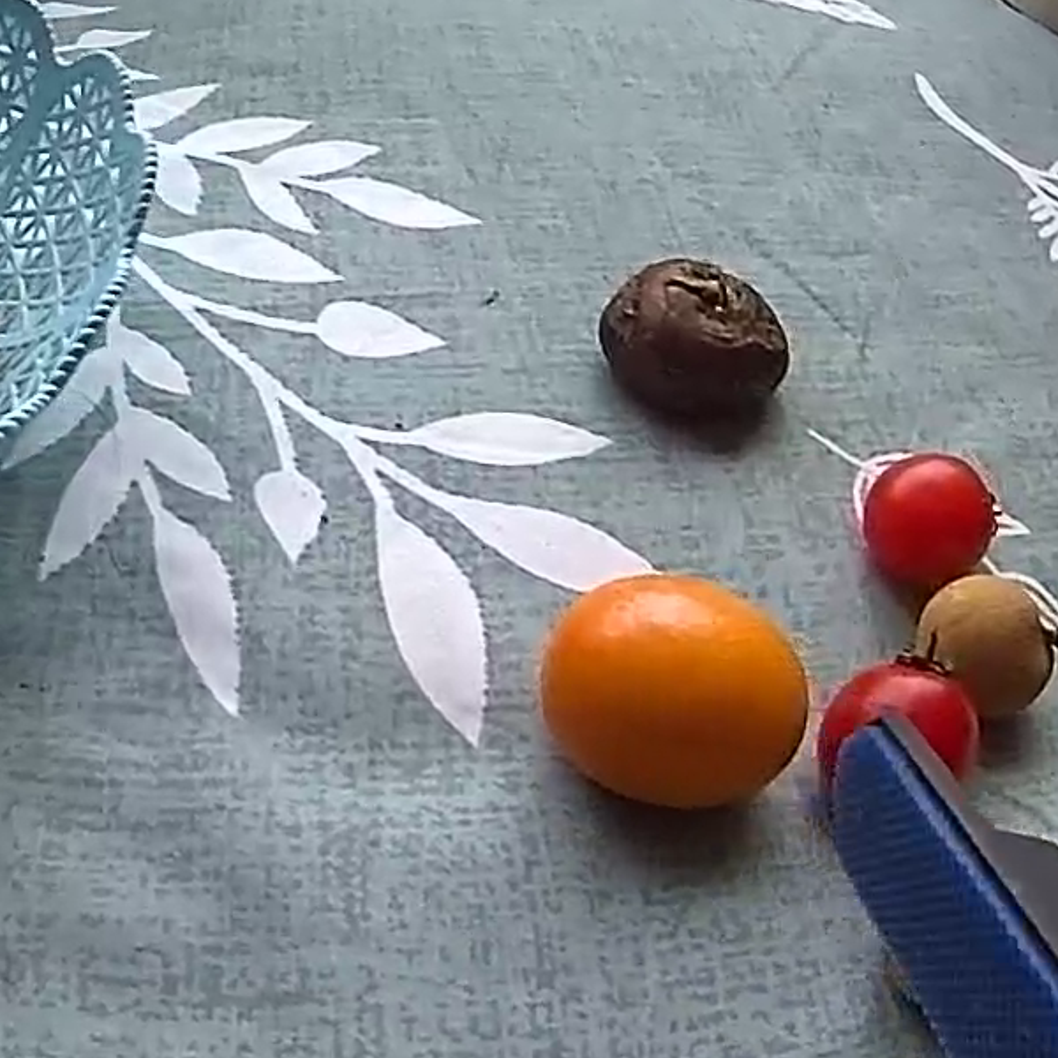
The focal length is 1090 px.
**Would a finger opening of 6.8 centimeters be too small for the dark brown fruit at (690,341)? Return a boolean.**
False

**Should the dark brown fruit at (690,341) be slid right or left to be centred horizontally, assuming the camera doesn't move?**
left

